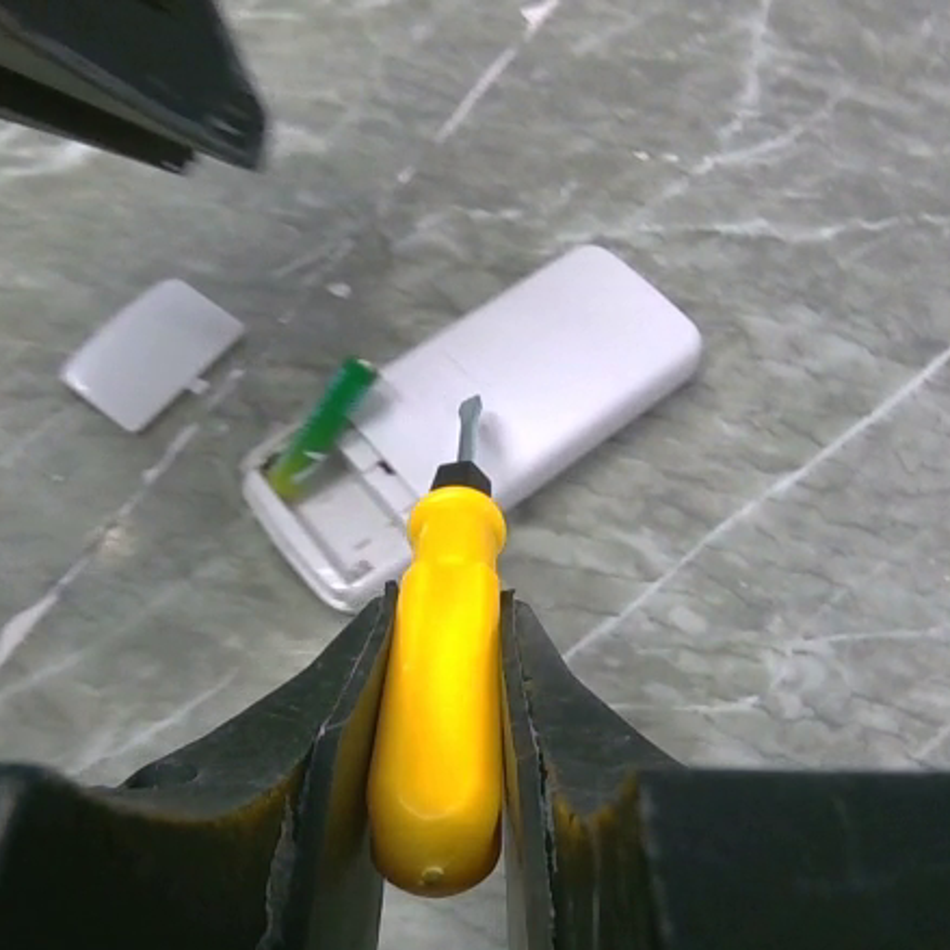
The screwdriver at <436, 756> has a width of 1.6 centimetres.
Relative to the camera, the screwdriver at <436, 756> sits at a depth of 10.5 centimetres.
